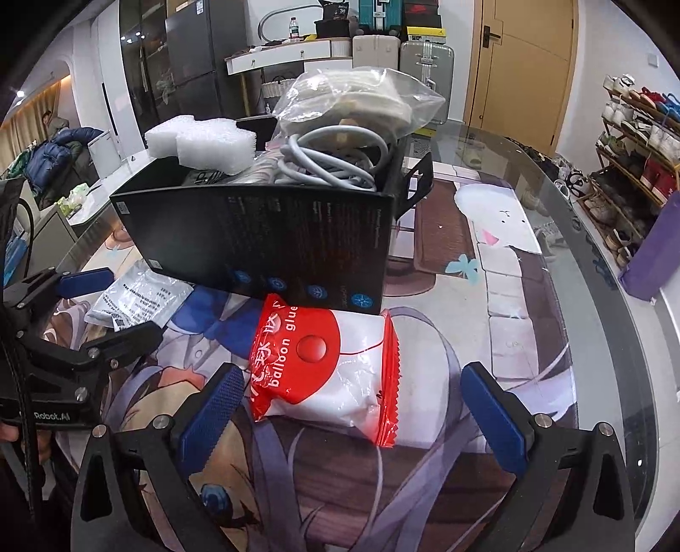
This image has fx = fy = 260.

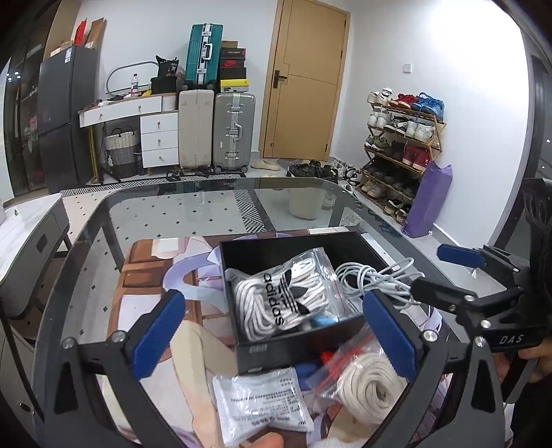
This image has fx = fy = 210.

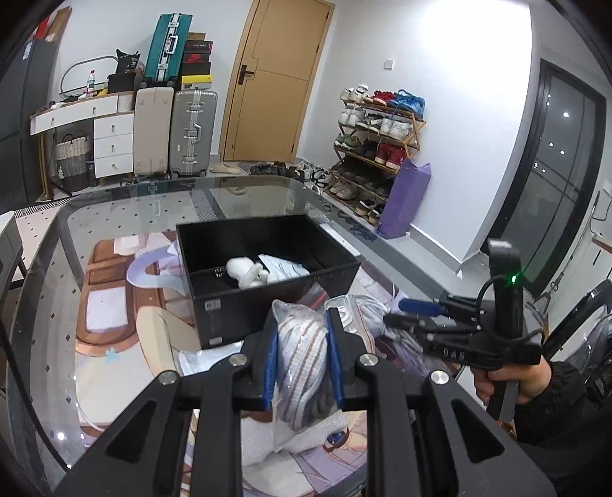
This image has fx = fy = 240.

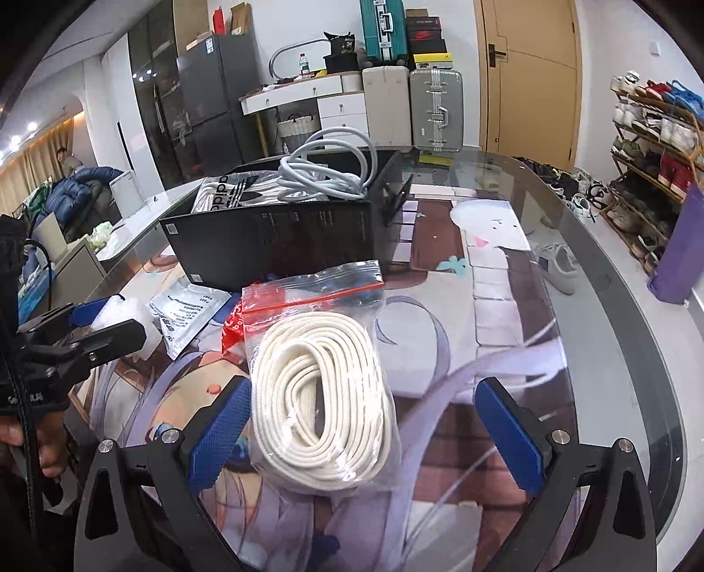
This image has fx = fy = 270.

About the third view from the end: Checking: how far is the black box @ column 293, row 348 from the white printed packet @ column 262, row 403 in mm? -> 63 millimetres
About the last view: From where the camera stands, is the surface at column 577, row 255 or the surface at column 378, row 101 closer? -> The surface at column 577, row 255
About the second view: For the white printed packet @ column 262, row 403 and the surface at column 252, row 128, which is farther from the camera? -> The surface at column 252, row 128
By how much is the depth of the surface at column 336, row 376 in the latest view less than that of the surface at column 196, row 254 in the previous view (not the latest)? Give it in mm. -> 155 millimetres
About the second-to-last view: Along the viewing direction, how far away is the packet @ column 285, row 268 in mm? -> 297 millimetres
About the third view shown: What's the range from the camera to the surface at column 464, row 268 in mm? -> 1514 millimetres
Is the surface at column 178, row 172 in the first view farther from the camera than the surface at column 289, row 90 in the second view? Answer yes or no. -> No
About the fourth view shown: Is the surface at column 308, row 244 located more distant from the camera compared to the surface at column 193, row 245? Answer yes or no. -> No
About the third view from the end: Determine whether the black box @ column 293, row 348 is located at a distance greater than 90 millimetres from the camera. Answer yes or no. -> Yes
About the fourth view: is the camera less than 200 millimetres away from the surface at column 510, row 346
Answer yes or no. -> Yes
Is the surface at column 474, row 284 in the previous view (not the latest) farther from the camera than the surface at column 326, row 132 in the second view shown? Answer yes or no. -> No
